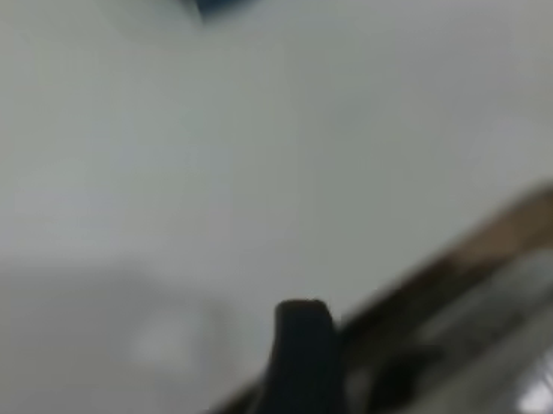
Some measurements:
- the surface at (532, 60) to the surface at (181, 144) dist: 21 centimeters
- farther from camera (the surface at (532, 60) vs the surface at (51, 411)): the surface at (532, 60)
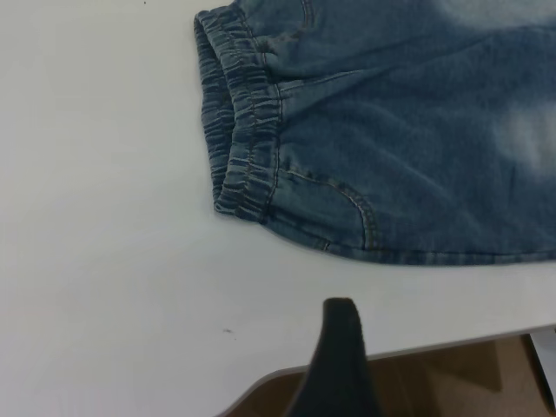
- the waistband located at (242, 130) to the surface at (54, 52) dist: 22 centimeters
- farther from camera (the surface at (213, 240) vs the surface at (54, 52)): the surface at (54, 52)
